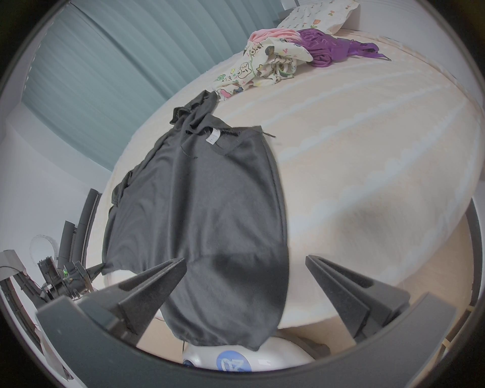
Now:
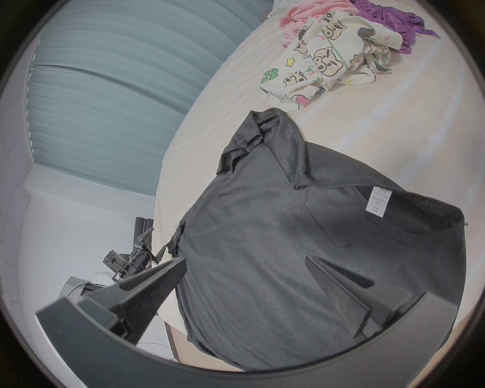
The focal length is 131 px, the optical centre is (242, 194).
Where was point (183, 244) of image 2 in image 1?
[121, 194]
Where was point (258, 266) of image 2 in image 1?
[159, 188]
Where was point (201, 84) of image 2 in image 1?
[191, 78]
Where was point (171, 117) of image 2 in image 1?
[154, 100]
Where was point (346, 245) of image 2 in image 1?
[206, 164]
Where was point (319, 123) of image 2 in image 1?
[227, 106]
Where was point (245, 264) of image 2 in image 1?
[153, 189]
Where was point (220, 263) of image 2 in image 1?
[140, 195]
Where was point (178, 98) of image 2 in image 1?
[166, 84]
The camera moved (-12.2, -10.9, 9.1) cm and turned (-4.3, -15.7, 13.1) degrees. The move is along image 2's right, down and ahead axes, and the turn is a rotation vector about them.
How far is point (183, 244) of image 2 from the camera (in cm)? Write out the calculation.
Same point in image 1: (121, 194)
Lens distortion: too large to triangulate
Estimated depth ≈ 38.1 cm
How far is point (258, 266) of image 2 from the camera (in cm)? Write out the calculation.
Same point in image 1: (159, 188)
Lens distortion: too large to triangulate
Estimated depth ≈ 18.1 cm
